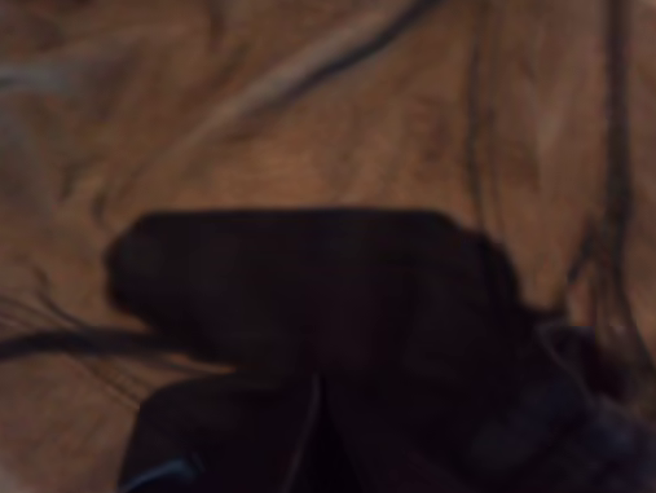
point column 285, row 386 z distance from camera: 13 cm.
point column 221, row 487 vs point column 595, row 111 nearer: Point column 221, row 487.
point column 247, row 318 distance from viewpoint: 13 cm.
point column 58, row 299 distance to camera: 14 cm.
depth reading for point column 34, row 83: 15 cm.
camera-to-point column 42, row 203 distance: 15 cm.
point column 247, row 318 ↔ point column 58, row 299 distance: 5 cm.
